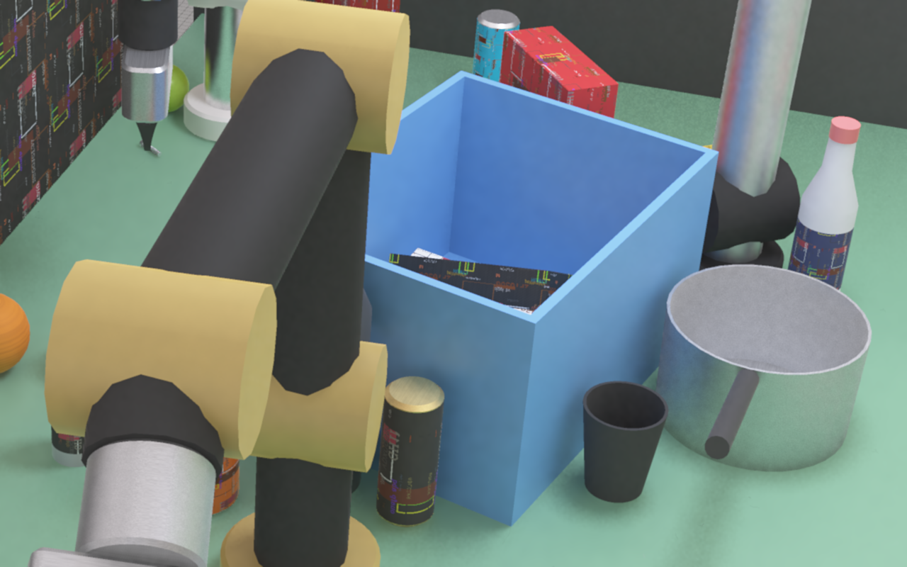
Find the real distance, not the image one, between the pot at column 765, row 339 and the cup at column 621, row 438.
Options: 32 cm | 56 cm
32 cm
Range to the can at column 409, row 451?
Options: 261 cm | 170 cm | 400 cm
170 cm
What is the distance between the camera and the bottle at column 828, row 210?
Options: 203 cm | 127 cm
203 cm
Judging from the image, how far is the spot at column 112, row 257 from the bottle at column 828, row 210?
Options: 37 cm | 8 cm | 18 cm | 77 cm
77 cm
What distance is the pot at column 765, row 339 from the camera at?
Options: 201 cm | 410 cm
201 cm
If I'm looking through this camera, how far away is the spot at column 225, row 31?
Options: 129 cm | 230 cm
230 cm
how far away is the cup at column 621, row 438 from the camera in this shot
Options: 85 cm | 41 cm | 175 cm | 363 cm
175 cm
